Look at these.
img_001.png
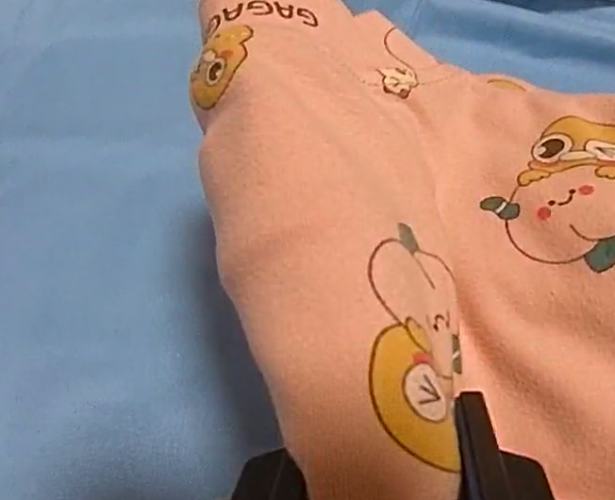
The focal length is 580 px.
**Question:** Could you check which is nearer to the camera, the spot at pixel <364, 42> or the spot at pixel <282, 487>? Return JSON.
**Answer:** {"value": "spot at pixel <282, 487>"}

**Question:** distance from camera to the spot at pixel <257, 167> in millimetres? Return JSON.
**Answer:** {"value_mm": 106}

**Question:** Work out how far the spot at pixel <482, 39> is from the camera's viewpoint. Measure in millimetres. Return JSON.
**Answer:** {"value_mm": 401}

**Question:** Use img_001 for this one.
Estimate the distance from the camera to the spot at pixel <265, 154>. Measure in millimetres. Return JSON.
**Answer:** {"value_mm": 107}

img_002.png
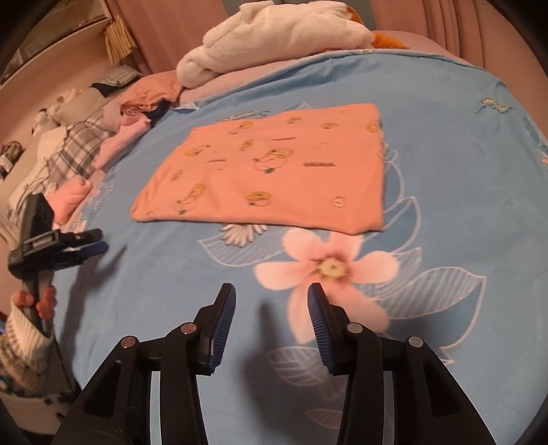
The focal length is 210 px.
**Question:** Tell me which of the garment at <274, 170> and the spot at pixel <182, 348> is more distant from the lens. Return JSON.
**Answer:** {"value": "garment at <274, 170>"}

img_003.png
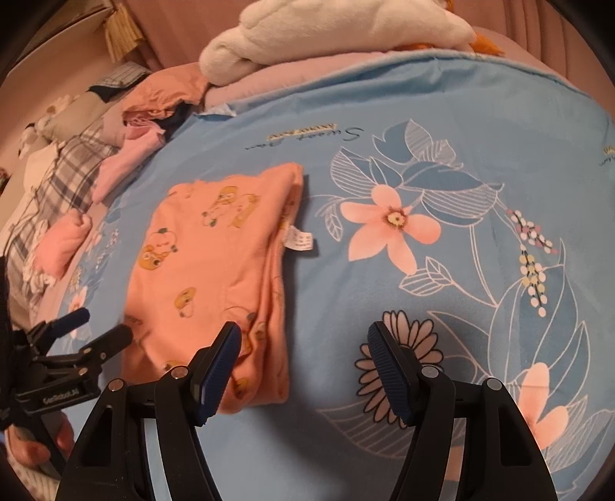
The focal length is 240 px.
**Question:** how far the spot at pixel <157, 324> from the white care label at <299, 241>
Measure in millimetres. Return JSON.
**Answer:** {"value_mm": 144}

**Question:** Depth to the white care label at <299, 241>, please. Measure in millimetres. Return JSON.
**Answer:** {"value_mm": 183}

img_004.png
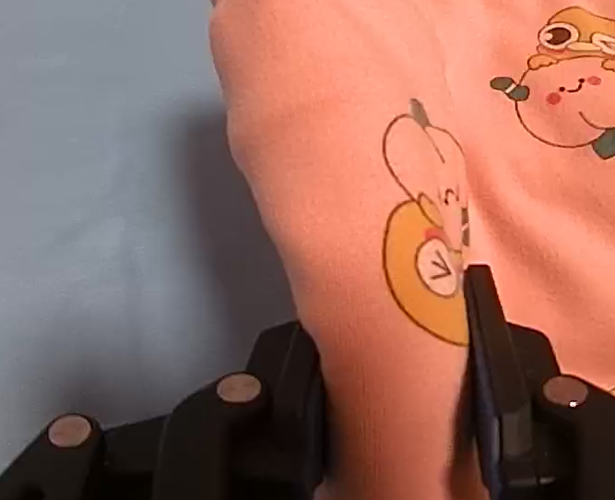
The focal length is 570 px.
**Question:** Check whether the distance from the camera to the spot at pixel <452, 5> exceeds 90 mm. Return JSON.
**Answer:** {"value": true}

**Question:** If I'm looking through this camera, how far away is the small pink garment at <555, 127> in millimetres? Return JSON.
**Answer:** {"value_mm": 135}

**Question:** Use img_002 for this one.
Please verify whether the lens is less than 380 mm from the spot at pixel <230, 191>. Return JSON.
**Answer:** {"value": true}

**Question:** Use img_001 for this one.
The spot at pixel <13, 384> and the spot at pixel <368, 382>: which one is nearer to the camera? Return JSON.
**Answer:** {"value": "spot at pixel <368, 382>"}

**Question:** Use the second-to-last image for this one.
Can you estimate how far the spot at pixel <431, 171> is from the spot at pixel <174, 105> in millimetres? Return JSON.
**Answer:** {"value_mm": 605}

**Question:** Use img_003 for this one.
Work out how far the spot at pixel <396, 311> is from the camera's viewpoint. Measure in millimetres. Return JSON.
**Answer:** {"value_mm": 147}

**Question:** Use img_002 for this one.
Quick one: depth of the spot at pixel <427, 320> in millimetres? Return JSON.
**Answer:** {"value_mm": 108}

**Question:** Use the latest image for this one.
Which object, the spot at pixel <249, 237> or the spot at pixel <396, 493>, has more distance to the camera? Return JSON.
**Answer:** {"value": "spot at pixel <249, 237>"}

